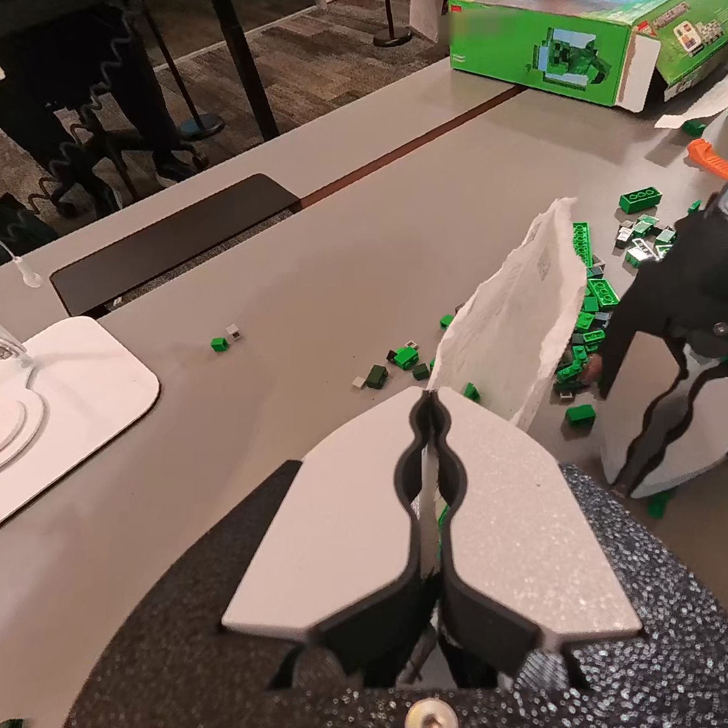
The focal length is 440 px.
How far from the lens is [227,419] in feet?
1.119

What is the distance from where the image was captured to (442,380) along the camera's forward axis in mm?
149

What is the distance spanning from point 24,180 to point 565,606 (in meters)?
3.237

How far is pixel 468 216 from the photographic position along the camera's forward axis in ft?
1.462

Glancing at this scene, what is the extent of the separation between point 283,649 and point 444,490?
2.09 inches

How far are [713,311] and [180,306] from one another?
1.362 ft

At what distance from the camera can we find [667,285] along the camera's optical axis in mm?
192

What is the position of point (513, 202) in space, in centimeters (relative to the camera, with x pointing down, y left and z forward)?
(-15.7, -15.4, 44.5)

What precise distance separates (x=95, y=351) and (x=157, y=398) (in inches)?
3.64

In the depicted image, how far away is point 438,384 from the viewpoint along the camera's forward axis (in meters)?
0.148

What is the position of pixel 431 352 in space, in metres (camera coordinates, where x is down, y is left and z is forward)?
(-0.007, -0.055, 0.340)

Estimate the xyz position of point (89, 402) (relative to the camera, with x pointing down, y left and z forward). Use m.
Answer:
(0.035, 0.210, 0.379)

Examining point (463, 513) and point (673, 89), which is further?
point (673, 89)

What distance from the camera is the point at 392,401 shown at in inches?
4.59

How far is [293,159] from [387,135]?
12.0 centimetres

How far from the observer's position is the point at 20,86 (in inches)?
62.75

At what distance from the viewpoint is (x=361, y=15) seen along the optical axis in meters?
3.515

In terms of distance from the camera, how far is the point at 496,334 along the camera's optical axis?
155mm

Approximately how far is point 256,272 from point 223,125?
2565 mm
